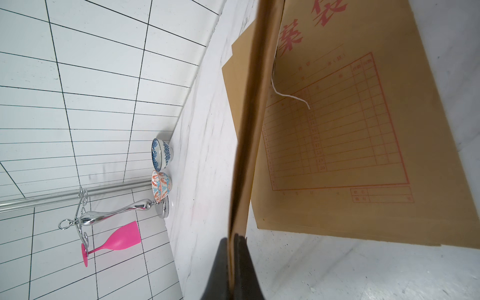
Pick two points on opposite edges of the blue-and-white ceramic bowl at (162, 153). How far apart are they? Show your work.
True size ≈ 10.1 cm
Edge pixels: (162, 140), (162, 169)
Apparent size = 169 − 140 = 29 px
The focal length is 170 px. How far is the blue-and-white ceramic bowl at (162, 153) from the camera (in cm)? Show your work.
Distance = focal length × true size ÷ apparent size = 170 × 10.1 ÷ 29 = 59.2 cm
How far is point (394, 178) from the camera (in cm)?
17.7
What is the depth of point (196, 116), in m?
0.501
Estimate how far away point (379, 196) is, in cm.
18.7
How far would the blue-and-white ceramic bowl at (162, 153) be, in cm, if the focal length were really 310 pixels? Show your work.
Distance = focal length × true size ÷ apparent size = 310 × 10.1 ÷ 29 = 108.0 cm
